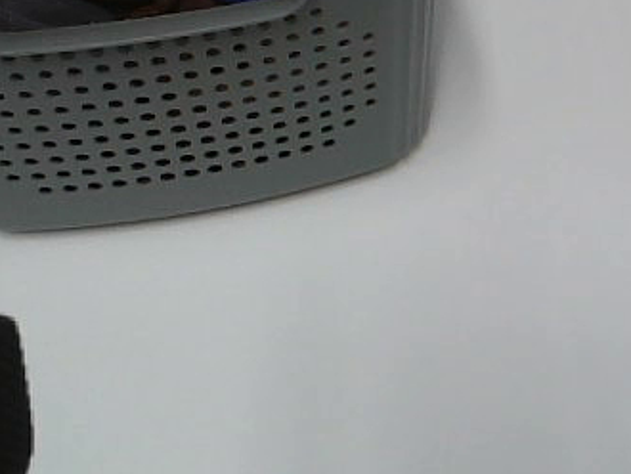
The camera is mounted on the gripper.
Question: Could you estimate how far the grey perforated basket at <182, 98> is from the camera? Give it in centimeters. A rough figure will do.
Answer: 38 centimetres

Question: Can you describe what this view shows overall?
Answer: A grey container with rows of small holes sits on a plain white surface, partly cut off at the top left. Some dark contents are just visible inside it, and a black shape pokes in at the lower left edge. The rest of the surface is empty.

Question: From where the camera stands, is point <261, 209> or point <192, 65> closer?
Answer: point <192, 65>

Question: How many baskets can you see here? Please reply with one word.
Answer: One

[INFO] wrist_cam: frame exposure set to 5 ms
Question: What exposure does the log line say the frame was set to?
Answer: The log line gives the frame exposure as 5 ms.

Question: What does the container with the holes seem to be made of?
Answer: It seems to be made of plastic.

